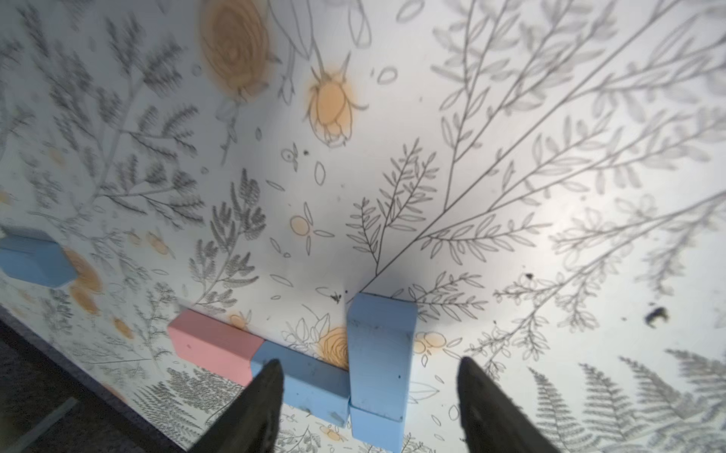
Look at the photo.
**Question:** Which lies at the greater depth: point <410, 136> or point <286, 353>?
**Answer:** Point <286, 353>.

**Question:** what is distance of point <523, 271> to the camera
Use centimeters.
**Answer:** Approx. 9.0 cm.

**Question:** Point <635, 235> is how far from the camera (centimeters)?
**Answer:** Approx. 7.5 cm.

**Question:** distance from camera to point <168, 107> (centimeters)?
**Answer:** Approx. 10.4 cm.

